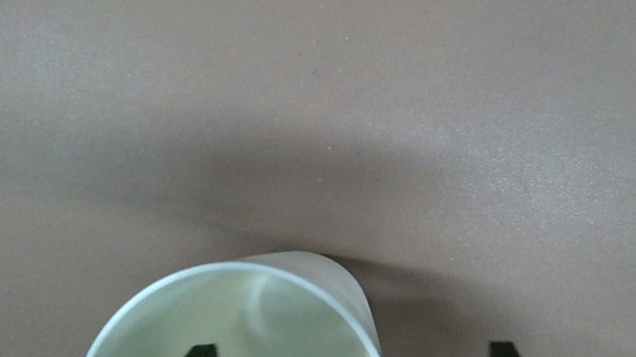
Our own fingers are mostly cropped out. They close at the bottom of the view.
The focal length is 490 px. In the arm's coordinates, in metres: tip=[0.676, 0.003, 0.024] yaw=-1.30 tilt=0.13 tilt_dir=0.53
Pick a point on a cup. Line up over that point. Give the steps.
Cup: at (287, 317)
Where the gripper would land: (360, 331)
Offset right in the image ≈ -0.028 m
Offset up in the image ≈ 0.006 m
Image right, in the arm's axes = (cos(yaw), sin(yaw)) = (cos(-1.30), sin(-1.30)) = (0.267, -0.964)
Image up, in the arm's axes = (-sin(yaw), cos(yaw)) = (0.964, 0.267)
Move = offset right × image right + offset up × image up = -0.028 × (0.267, -0.964) + 0.006 × (0.964, 0.267) = (-0.002, 0.029) m
Target = tip + move = (0.676, 0.003) + (-0.002, 0.029) = (0.674, 0.032) m
Distance to move = √((-0.002)² + 0.029²) = 0.029 m
Lined up already (within 0.02 m)? 0.029 ≥ 0.02, so no
